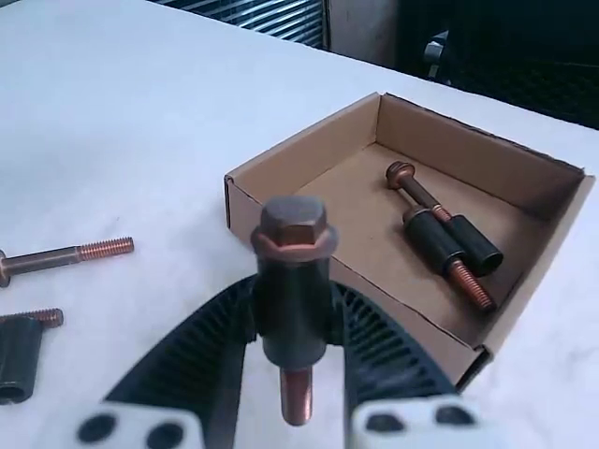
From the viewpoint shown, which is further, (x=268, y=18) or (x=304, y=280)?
(x=268, y=18)

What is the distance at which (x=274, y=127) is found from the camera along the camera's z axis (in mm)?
366

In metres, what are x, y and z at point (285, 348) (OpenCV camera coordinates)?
(-0.006, 0.036, 0.123)

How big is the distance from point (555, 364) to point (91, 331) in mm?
232

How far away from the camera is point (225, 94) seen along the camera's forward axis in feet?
1.325

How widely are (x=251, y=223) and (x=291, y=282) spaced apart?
5.13 inches

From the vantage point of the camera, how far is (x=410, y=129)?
12.32 inches

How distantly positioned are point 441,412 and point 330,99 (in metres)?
0.368

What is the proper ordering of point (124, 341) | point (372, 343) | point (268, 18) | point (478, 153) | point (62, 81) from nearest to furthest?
point (372, 343) < point (124, 341) < point (478, 153) < point (62, 81) < point (268, 18)

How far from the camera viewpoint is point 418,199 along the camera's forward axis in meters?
0.279

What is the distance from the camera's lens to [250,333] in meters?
0.119

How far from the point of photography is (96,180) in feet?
0.973

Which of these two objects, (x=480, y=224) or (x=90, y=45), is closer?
(x=480, y=224)

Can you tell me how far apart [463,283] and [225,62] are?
35.5 centimetres

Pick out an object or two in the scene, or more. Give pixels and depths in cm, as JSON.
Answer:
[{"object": "loose bolt", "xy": [68, 254], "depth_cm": 23.5}, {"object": "black sleeve", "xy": [291, 314], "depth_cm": 11.7}]

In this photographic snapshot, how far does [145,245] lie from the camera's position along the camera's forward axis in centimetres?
25.4

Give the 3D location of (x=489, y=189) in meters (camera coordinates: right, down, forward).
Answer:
(0.127, -0.025, 0.293)

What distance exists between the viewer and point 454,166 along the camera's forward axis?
302mm
